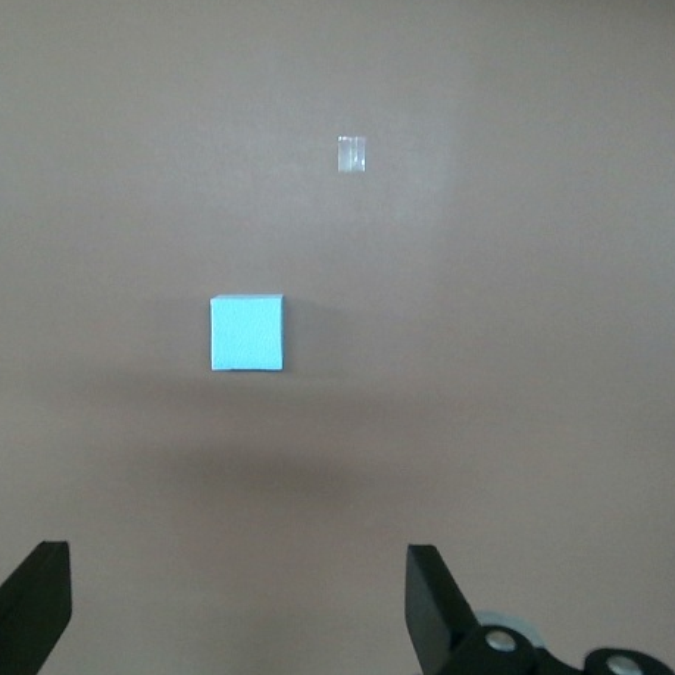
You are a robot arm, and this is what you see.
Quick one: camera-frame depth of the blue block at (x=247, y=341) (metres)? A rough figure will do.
0.48 m
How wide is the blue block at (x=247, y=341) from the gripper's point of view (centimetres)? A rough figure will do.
6 cm
